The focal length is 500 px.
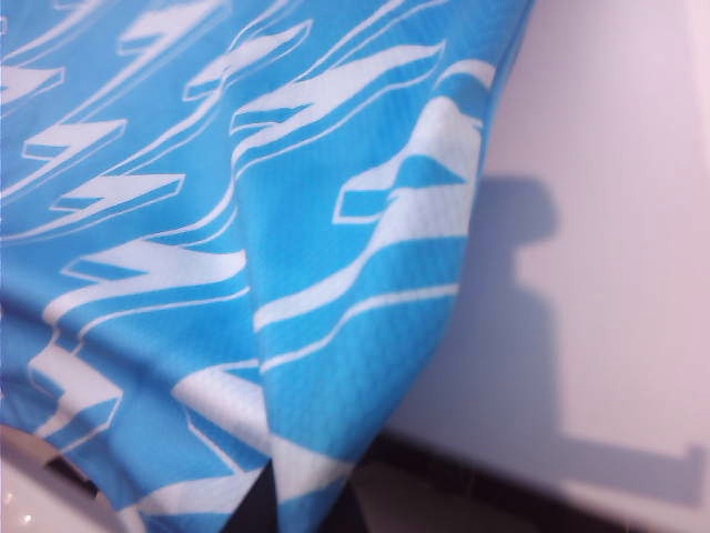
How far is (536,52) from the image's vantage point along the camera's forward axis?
0.192m

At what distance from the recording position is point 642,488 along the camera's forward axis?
0.168 metres

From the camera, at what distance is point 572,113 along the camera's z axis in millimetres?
185

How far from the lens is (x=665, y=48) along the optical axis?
0.560 ft

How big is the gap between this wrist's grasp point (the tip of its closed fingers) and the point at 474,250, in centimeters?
12.6

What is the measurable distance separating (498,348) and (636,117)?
0.095m

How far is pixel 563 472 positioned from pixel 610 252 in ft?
0.261

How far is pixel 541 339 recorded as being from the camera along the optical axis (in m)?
0.186

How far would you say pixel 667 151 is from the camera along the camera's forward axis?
0.169m

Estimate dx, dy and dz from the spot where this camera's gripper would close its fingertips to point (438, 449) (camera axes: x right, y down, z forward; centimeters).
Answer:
(4.0, 3.7, 10.8)

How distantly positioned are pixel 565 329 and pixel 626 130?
0.072 m

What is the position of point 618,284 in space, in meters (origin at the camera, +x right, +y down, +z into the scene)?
(0.089, 0.007, 0.175)

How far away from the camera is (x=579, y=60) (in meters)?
0.184

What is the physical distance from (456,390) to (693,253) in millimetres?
96

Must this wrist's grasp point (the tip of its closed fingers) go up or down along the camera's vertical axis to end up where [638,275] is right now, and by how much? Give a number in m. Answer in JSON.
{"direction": "up", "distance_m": 0.033}

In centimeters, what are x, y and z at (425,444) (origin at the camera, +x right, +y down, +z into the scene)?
(2.6, 7.3, 20.7)

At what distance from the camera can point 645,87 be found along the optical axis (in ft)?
0.569

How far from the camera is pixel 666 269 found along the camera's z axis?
0.168 m

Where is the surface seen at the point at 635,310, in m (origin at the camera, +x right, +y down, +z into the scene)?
(0.093, 0.015, 0.172)

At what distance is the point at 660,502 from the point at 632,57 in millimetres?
150

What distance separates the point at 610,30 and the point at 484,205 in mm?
74
